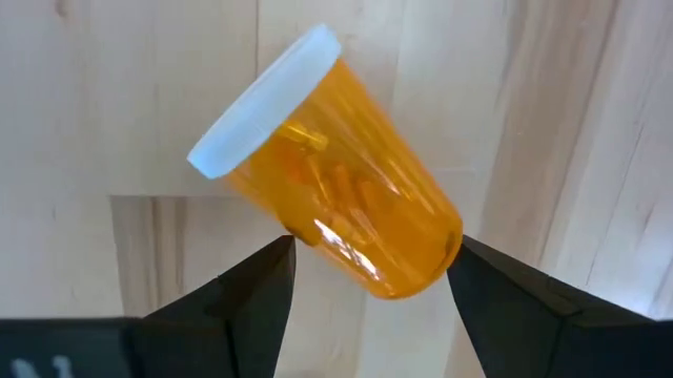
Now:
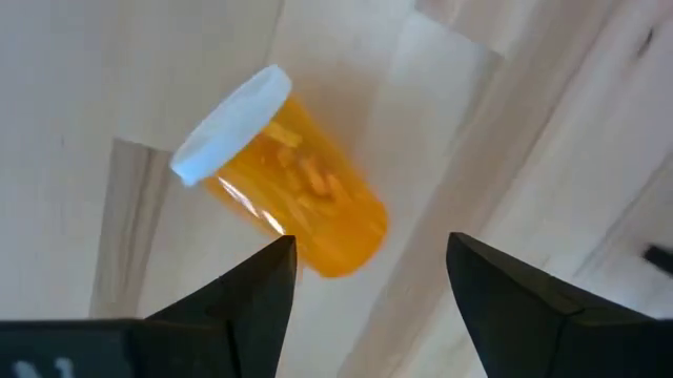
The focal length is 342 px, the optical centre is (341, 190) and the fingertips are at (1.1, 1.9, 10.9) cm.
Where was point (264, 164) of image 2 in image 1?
[292, 168]
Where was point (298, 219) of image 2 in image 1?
[339, 230]
